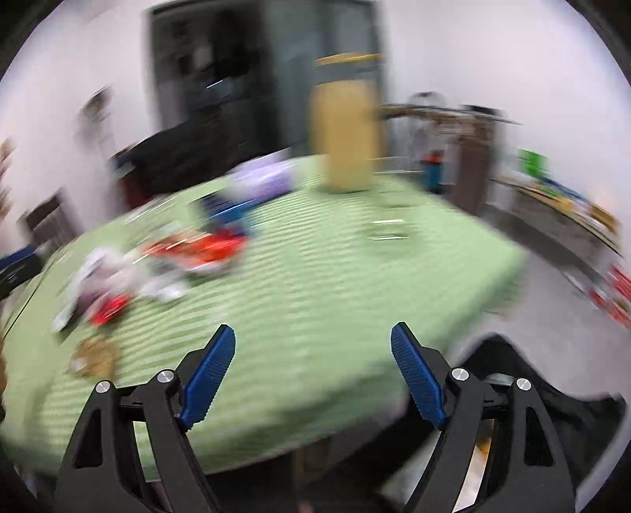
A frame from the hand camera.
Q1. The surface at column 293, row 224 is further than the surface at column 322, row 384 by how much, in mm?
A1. Something like 227 mm.

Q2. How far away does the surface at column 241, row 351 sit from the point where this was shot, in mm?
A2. Looks like 214 mm.

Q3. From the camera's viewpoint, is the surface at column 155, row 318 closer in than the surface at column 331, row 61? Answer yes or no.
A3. yes

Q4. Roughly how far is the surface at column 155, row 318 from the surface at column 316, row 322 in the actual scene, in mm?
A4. It comes to 204 mm.

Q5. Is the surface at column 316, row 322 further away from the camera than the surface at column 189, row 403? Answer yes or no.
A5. yes

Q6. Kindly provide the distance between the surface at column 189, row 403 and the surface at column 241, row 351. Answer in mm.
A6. They're about 160 mm apart.

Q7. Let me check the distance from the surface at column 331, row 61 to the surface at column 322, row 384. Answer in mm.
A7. Looks like 536 mm.

